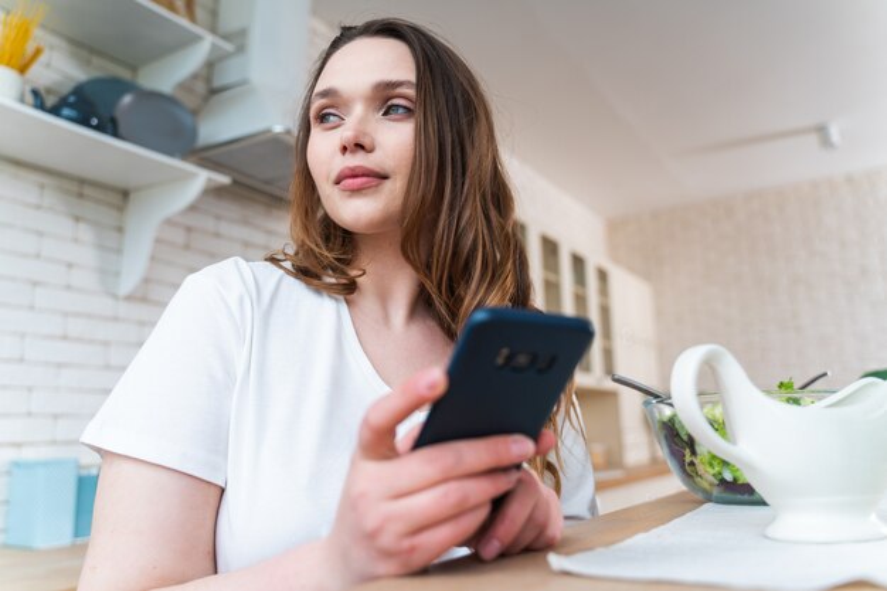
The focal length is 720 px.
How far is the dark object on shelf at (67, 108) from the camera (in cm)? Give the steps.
Edge pixels: (30, 91), (114, 121)
Actual span ≈ 21.8 cm
Span in the image = sqrt((114 - 30)^2 + (121 - 91)^2) = 89 px
Depth = focal length * actual span / span in the image = 720 * 21.8 / 89 = 176.4 cm
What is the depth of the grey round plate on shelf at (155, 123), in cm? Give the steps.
Edge pixels: (114, 108), (197, 136)
Actual span ≈ 23.6 cm
Span in the image = sqrt((197 - 114)^2 + (136 - 108)^2) = 88 px
Depth = focal length * actual span / span in the image = 720 * 23.6 / 88 = 193.1 cm
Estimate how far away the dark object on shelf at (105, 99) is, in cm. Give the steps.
Edge pixels: (75, 85), (113, 115)
Actual span ≈ 12.8 cm
Span in the image = sqrt((113 - 75)^2 + (115 - 85)^2) = 48 px
Depth = focal length * actual span / span in the image = 720 * 12.8 / 48 = 192.0 cm
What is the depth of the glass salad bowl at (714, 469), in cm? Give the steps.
Edge pixels: (644, 400), (831, 393)
Actual span ≈ 25.2 cm
Span in the image = sqrt((831 - 644)^2 + (400 - 393)^2) = 187 px
Depth = focal length * actual span / span in the image = 720 * 25.2 / 187 = 97.0 cm
